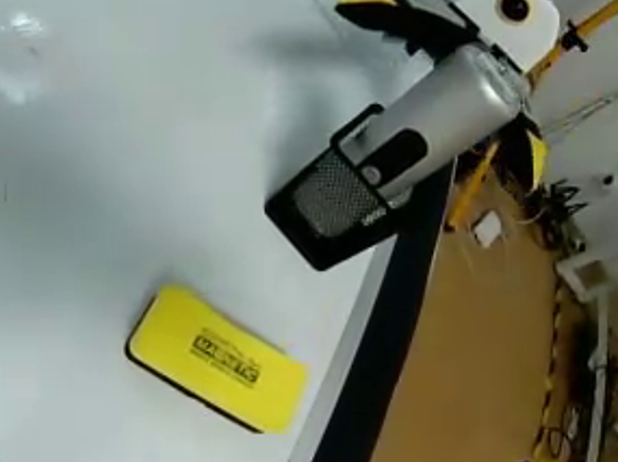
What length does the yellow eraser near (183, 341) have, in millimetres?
111mm.
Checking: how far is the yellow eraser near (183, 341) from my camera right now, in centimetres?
Depth: 26.5cm.
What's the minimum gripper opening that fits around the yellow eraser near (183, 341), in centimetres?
roughly 5.1cm
